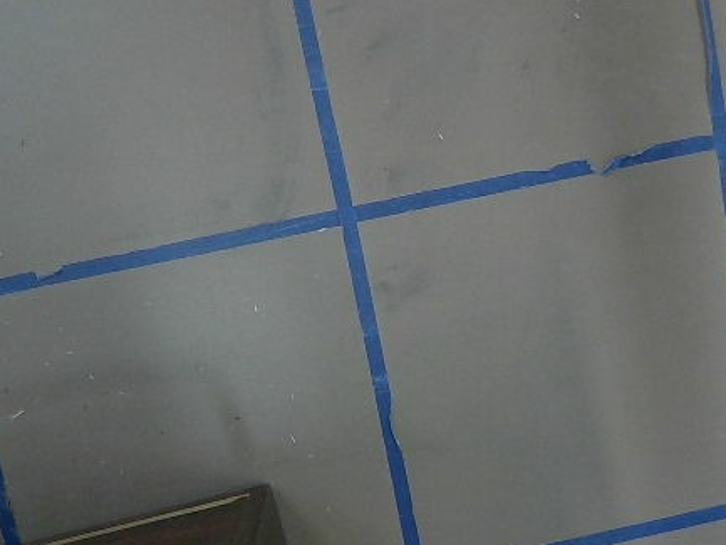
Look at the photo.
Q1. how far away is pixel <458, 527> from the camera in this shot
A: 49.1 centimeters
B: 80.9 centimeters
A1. A

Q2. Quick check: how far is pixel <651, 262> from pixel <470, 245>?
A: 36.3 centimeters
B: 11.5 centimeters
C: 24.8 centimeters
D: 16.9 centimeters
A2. B

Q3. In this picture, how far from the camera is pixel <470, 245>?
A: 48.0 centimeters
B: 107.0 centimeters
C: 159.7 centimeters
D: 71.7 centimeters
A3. A

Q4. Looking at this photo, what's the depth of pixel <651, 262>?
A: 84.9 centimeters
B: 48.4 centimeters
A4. B

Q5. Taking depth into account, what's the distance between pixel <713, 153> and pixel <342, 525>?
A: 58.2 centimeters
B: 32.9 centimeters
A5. B

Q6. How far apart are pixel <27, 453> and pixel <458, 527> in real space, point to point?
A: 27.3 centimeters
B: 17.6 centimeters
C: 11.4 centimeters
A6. A

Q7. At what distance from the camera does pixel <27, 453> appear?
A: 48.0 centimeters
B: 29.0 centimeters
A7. A

